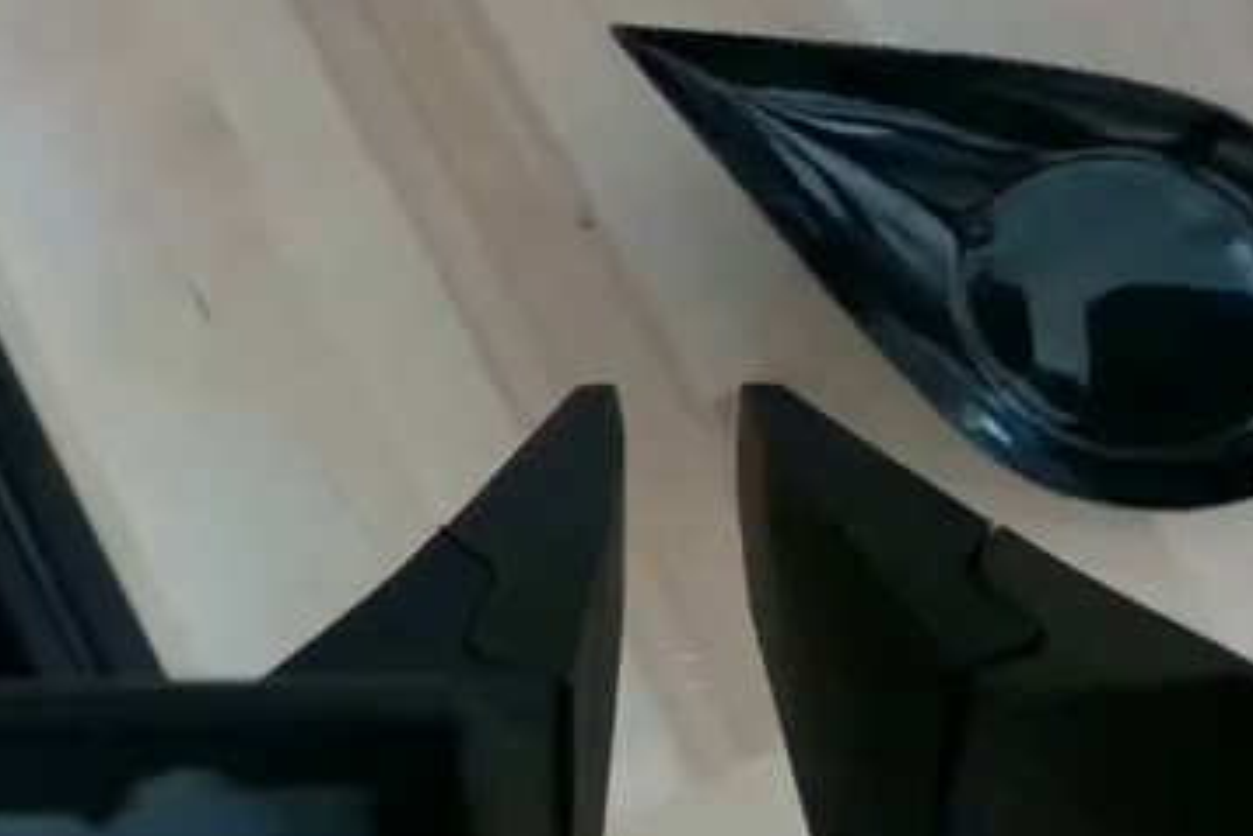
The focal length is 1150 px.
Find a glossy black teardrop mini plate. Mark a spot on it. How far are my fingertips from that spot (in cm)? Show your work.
Where the fingertips would meet: pixel (708, 445), depth ≈ 10.9 cm
Glossy black teardrop mini plate: pixel (1079, 246), depth ≈ 13.8 cm
Ahead = object depth − fingertip depth = 13.8 − 10.9 = 2.9 cm
Right of the fingertips ≈ 4.8 cm
Down from the fingertips ≈ -1.9 cm
Straight-line distance = √(ahead² + right² + down²) = √(2.9² + 4.8² + (-1.9)²) = 5.9 cm
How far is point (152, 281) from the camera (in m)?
0.177
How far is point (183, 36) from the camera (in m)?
0.175
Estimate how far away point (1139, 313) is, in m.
0.137
